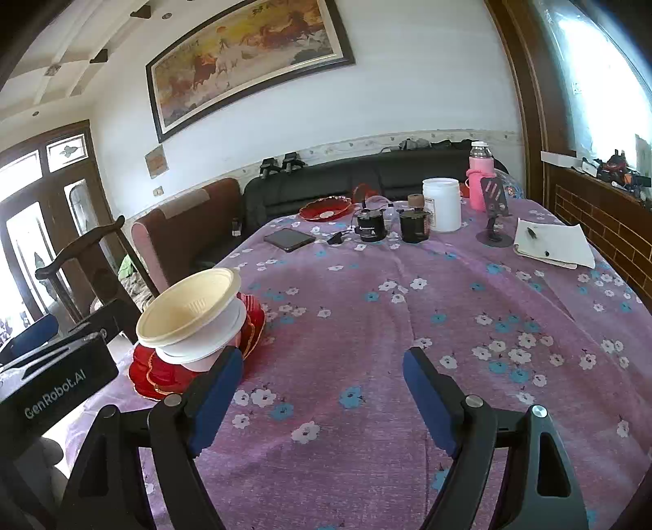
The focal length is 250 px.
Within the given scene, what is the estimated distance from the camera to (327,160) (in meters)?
1.686

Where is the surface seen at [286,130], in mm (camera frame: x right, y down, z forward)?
(-263, -1132, 1622)

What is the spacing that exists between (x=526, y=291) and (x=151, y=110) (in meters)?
2.978

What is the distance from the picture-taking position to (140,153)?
6.286 ft

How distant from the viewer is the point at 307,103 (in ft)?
4.852

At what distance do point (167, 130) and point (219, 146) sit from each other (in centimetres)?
68.4

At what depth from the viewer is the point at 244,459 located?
17.3 centimetres

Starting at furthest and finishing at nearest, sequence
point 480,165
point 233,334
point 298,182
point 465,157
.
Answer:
point 298,182 → point 465,157 → point 480,165 → point 233,334

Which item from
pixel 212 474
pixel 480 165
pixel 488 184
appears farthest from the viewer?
pixel 480 165

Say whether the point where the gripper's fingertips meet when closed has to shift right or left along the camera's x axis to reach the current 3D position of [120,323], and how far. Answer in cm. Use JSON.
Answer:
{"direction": "left", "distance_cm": 11.7}

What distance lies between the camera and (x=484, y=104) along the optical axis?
1.160m

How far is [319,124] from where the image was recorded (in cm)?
155.6

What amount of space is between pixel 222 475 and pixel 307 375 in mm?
140

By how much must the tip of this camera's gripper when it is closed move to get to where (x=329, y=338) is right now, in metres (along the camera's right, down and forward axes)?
(0.008, 0.034, 0.168)

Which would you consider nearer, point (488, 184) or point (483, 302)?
point (483, 302)

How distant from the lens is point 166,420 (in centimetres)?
5.8

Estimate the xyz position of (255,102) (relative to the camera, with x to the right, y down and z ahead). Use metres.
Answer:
(-0.515, -1.387, 1.527)

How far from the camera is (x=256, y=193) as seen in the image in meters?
1.681

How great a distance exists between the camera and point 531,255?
32.2 cm

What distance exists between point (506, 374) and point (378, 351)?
0.144 meters

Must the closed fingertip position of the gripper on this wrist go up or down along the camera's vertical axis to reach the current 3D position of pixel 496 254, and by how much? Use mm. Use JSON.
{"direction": "up", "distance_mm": 83}

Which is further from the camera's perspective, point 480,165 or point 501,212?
point 480,165

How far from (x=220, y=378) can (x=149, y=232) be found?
1393 millimetres

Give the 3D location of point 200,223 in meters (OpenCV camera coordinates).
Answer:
(-0.801, -0.379, 1.482)

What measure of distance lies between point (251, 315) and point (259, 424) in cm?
14.3

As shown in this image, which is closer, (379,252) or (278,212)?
(379,252)

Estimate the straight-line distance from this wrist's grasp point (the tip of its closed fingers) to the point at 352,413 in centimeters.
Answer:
11.2
